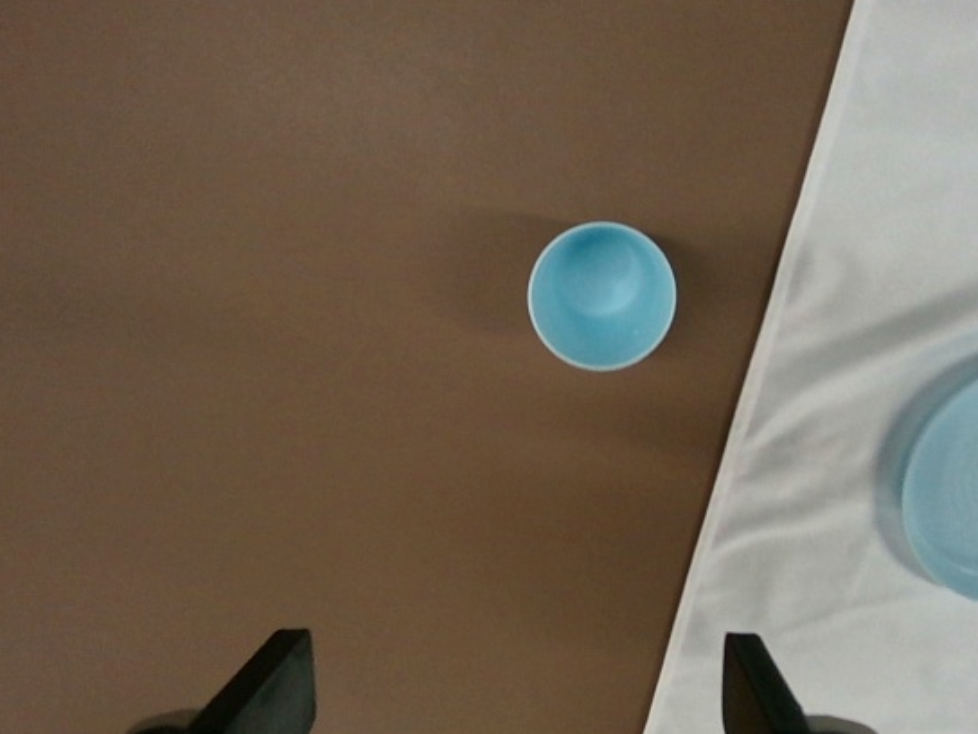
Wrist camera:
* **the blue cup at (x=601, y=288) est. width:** 8.1 centimetres
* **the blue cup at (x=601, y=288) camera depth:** 42.0 centimetres
